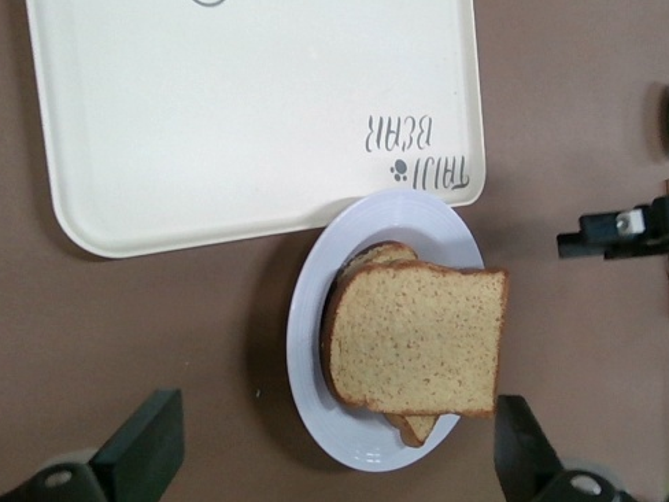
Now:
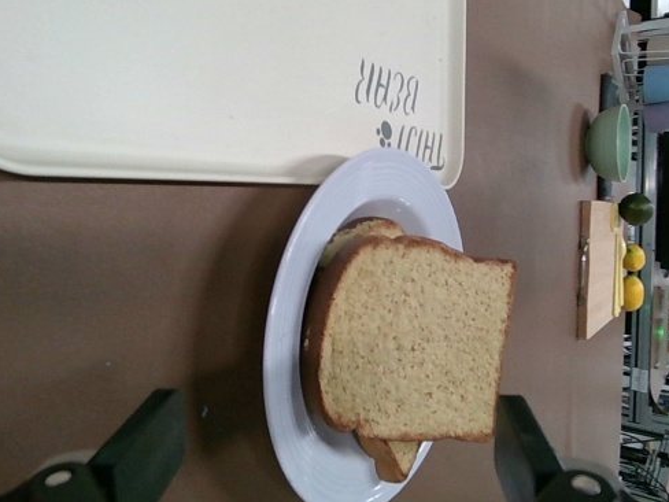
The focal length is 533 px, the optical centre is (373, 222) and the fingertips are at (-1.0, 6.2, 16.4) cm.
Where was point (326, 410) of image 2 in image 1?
[339, 393]
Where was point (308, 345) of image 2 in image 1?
[323, 346]
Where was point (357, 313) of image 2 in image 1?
[357, 322]
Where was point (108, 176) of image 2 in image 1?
[172, 248]
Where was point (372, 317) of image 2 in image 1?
[370, 324]
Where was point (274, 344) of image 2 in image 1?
[295, 346]
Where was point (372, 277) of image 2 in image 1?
[367, 295]
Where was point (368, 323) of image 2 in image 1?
[367, 328]
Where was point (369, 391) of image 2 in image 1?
[373, 378]
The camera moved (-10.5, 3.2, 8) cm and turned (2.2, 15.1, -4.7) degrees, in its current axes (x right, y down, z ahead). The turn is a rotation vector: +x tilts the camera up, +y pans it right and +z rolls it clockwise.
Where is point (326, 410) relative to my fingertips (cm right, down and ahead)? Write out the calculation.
Match in image 1: (339, 393)
Lens distortion: small
Corrected for the turn = (339, 393) rotated by (-2.2, -15.1, 4.7) degrees = (174, 417)
Shift in x = 174 − 326 = -152 px
Pixels from centre = 174 − 373 = -199 px
Depth = (focal length × move right − pixels from centre × move ahead) / shift = (533 × (-10.5) − (-199) × 8) / (-152) = (-5596.5 − (-1592)) / (-152) = -4004.5 / (-152) = 26.3 cm
Right of the camera = (x − centre x) × depth / focal length = (326 − 373) × 26.3 / 533 = -2.3 cm
Down from the camera = (y − centre y) × depth / focal length = (410 − 222) × 26.3 / 533 = 9.3 cm
Offset = (right, down, depth) − fingertips = (-2.3, 9.3, 26.3) − (-1.0, 6.2, 16.4) = (-1.3, 3.1, 9.9) cm
Between the fingers? no
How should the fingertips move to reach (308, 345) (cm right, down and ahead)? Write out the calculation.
Match in image 1: (323, 346)
Lens distortion: small
Corrected for the turn = (323, 346) rotated by (-2.2, -15.1, 4.7) degrees = (161, 366)
Shift in x = 161 − 308 = -147 px
Pixels from centre = 161 − 373 = -212 px
Depth = (focal length × move right − pixels from centre × move ahead) / shift = (533 × (-10.5) − (-212) × 8) / (-147) = (-5596.5 − (-1696)) / (-147) = -3900.5 / (-147) = 26.5 cm
Right of the camera = (x − centre x) × depth / focal length = (308 − 373) × 26.5 / 533 = -3.2 cm
Down from the camera = (y − centre y) × depth / focal length = (345 − 222) × 26.5 / 533 = 6.1 cm
Offset = (right, down, depth) − fingertips = (-3.2, 6.1, 26.5) − (-1.0, 6.2, 16.4) = (-2.2, -0.1, 10.1) cm
Between the fingers? no
